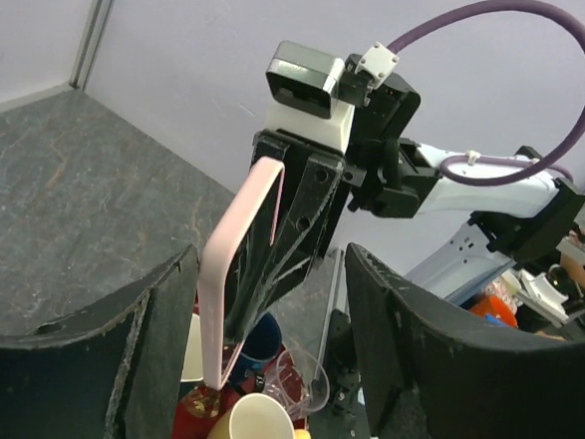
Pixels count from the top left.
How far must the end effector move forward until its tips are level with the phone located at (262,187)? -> 1.4 in
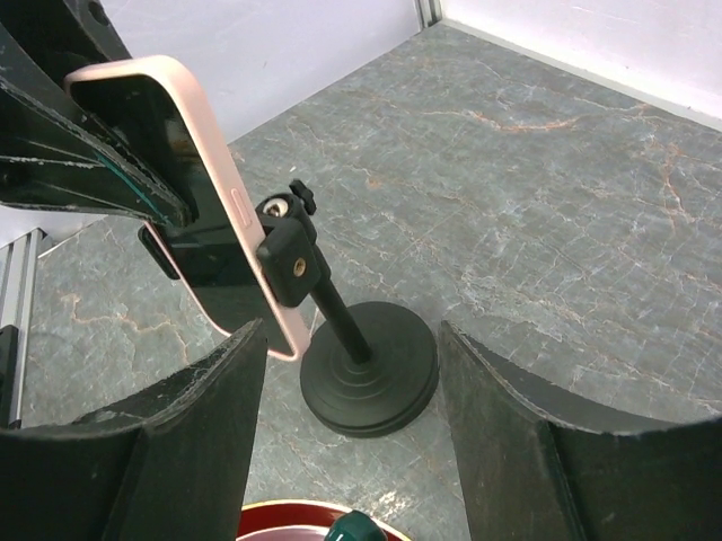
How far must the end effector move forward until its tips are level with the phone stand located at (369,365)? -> 3.2 in
